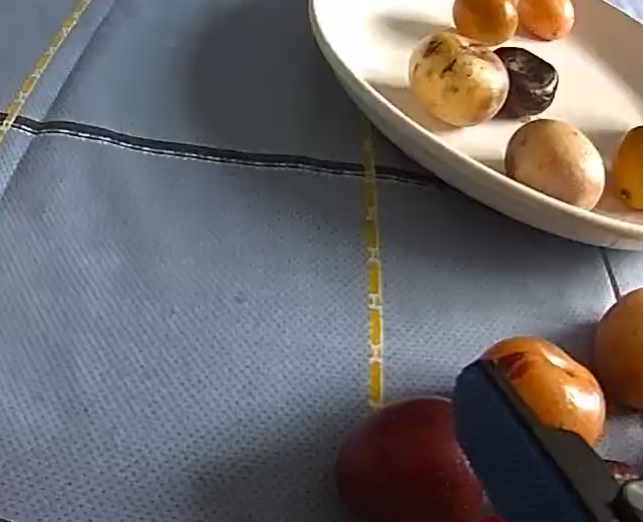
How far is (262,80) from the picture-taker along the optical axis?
290 millimetres

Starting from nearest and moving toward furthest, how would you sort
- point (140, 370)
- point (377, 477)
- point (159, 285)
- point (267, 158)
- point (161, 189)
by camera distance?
point (377, 477) → point (140, 370) → point (159, 285) → point (161, 189) → point (267, 158)

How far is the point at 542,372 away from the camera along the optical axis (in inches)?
6.43

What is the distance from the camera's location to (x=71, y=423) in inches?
6.57

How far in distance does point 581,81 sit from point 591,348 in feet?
0.63

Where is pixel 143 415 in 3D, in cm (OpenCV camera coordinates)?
(-5.1, 4.6, 17.3)

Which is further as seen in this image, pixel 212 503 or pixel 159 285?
pixel 159 285

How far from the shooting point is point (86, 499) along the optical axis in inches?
6.01

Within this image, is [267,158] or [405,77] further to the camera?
[405,77]

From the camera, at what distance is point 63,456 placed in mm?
159

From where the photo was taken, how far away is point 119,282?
7.96 inches

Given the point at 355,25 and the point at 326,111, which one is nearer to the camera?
the point at 326,111

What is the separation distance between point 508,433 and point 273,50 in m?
0.26

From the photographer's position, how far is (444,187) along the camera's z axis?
0.857 feet

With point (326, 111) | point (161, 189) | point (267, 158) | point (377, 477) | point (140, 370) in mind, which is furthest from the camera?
point (326, 111)

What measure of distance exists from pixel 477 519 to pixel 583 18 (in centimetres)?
34.7

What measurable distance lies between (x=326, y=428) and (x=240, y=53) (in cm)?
20.3

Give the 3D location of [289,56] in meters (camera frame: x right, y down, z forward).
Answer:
(-0.015, -0.106, 0.309)

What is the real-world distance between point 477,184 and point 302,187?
0.231 feet

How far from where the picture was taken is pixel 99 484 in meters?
0.16

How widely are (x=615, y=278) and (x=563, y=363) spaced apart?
0.10m

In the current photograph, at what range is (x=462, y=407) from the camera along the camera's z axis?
11.5cm

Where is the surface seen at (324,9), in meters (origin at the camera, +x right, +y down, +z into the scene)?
(0.004, -0.120, 0.280)
